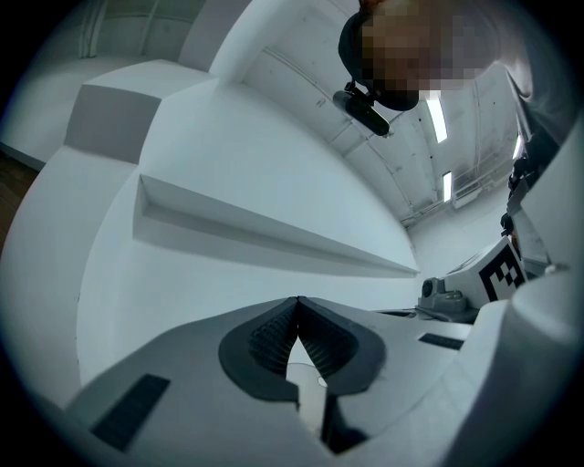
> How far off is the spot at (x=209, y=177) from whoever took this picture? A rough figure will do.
Roughly 0.39 metres
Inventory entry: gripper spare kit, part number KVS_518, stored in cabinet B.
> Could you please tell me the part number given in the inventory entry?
KVS_518
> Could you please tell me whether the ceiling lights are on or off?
They are on.
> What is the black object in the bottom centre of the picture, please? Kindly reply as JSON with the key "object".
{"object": "gripper fingers"}
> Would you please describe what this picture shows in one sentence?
A wide-angle view over a gripper with black fingers shows large white surfaces, a person in a dark cap at the top right, and a ceiling with bright lights.
